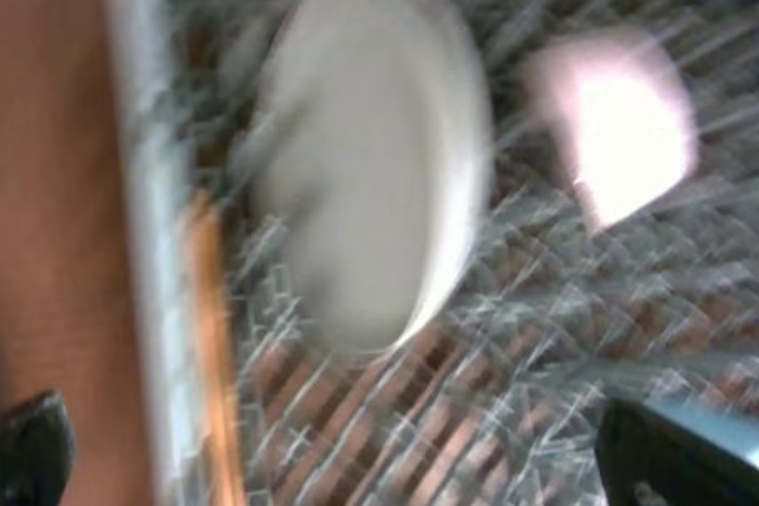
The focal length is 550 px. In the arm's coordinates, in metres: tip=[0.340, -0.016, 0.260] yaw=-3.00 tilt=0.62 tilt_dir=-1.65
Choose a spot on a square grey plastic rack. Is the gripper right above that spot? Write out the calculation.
Square grey plastic rack: pixel (694, 305)
Going straight down, the gripper lands at: (263, 348)
Offset right in the picture: about 0.306 m
Offset up in the picture: about 0.030 m
Picture right, in the arm's axes = (cos(yaw), sin(yaw)) = (cos(-3.00), sin(-3.00)) = (-0.990, -0.141)
Picture up, in the arm's axes = (-sin(yaw), cos(yaw)) = (0.141, -0.990)
Move = offset right * picture right + offset up * picture up = 0.306 * (-0.990, -0.141) + 0.030 * (0.141, -0.990) = (-0.299, -0.073) m
Goal = tip + move = (0.340, -0.016) + (-0.299, -0.073) = (0.041, -0.089) m
Length of the move = sqrt((-0.299)^2 + (-0.073)^2) = 0.308 m
Lined up (within 0.02 m)? 0.308 >= 0.02, so no
